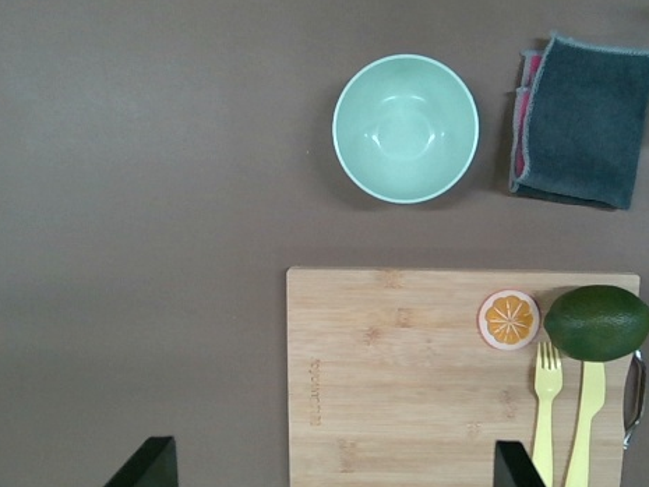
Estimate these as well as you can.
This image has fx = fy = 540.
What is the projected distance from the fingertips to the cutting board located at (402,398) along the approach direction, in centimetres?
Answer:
35 centimetres
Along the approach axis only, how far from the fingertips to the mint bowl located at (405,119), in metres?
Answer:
0.33 metres
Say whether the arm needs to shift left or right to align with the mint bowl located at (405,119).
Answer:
right
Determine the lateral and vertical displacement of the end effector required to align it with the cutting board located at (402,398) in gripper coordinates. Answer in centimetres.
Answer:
right: 4 centimetres, down: 12 centimetres
